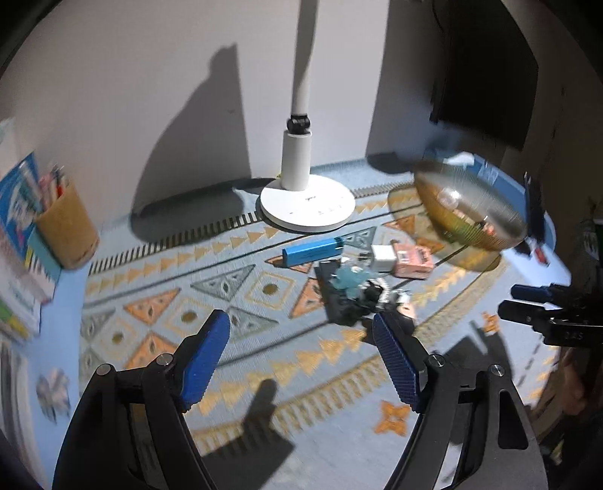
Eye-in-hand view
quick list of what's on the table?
Patterned cloth, white stand, blue bar, white cube, pink box, crumpled wrappers, bowl, pencil holder, books
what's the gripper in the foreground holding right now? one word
Nothing
Is it the blue bar seen at (313, 251) or the white desk lamp seen at (307, 205) that's closer to the camera? Return JSON.
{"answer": "blue bar"}
The white cube seen at (383, 257) is how far from the camera? Use mm. Return JSON.
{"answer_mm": 269}
Estimate how far from the lens the pink box seen at (413, 261) is. Use mm. Return JSON.
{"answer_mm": 275}
Tell me how far into the scene the surface at (425, 341) sits, measured from the camera. Use mm. Return JSON.
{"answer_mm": 217}
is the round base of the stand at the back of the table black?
No, the round base is white.
